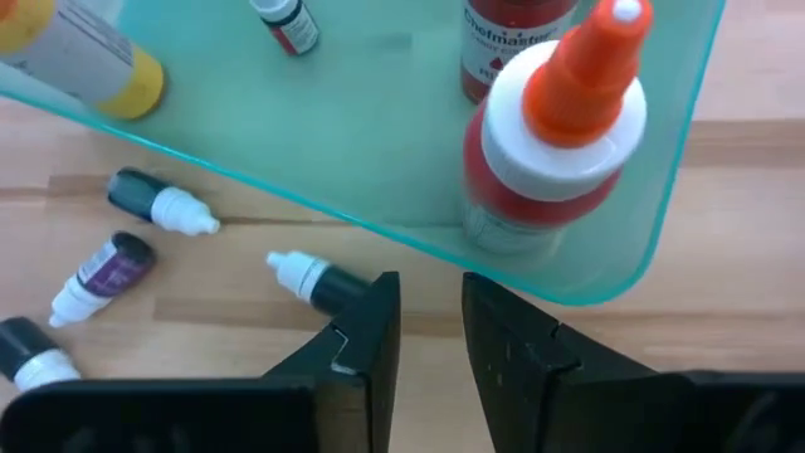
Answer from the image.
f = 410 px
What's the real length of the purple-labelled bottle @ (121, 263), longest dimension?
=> 5.2 cm, roughly.
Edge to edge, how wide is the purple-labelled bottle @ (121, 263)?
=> Close to 1.8 cm.
